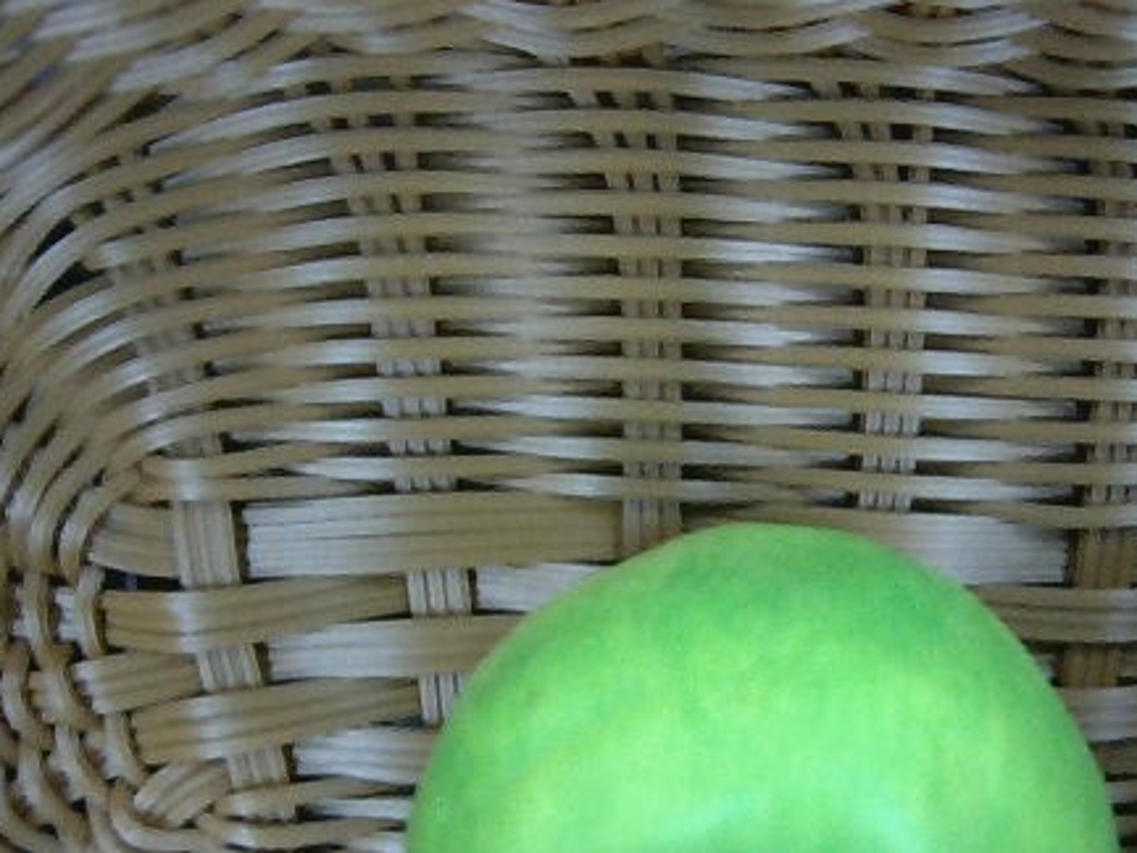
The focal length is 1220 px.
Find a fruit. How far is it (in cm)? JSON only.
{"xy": [759, 838], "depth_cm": 11.9}
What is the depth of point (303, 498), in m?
0.172
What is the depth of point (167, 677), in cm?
17.5
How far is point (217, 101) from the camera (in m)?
0.160
